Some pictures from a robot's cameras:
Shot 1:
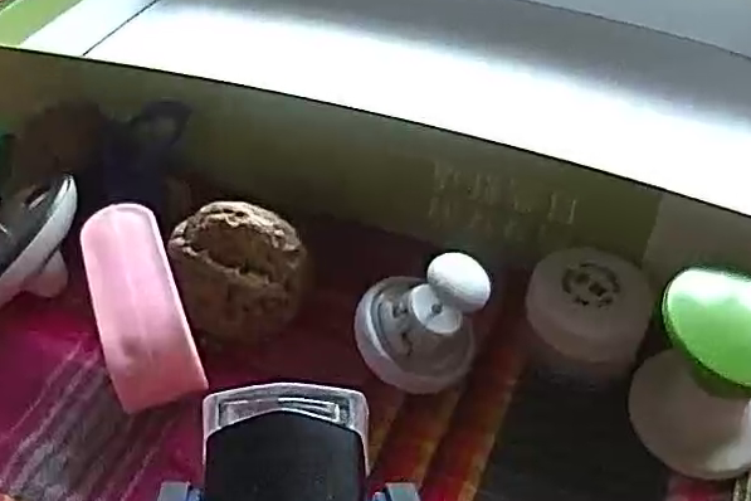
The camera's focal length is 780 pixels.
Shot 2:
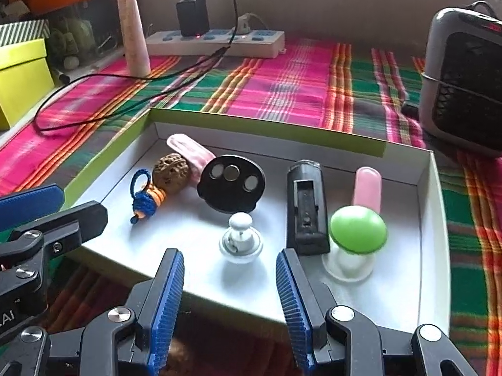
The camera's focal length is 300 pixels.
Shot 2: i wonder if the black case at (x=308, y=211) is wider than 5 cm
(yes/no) no
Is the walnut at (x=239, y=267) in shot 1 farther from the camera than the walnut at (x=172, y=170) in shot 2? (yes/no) no
